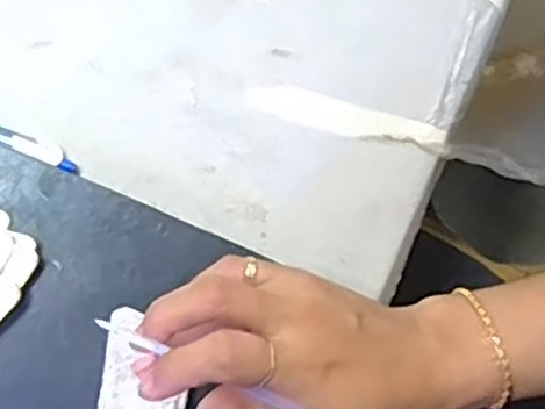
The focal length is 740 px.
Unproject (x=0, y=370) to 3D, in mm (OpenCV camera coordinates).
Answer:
(-135, 82, 367)

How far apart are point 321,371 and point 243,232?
4.59 inches

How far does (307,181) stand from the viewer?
427 millimetres

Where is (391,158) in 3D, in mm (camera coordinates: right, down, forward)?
(67, -27, 433)

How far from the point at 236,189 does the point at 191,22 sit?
102 millimetres

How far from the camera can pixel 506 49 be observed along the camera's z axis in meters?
0.657

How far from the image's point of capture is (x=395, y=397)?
13.10 inches

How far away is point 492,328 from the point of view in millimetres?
357

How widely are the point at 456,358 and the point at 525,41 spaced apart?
1.324 feet

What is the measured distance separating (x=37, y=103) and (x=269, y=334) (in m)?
0.193

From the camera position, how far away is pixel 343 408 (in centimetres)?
31.8

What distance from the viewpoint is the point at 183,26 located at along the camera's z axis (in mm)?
426

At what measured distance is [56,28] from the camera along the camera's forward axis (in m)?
0.417

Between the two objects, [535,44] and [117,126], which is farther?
[535,44]

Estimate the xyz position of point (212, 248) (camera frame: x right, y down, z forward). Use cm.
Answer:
(-3.2, 2.2, 39.2)

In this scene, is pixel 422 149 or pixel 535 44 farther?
pixel 535 44

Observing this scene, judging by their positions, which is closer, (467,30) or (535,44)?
(467,30)

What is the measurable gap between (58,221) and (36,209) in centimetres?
1.3

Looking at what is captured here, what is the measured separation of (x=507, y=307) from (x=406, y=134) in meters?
0.115

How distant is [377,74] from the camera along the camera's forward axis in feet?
1.444

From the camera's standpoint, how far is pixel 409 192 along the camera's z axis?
0.434m
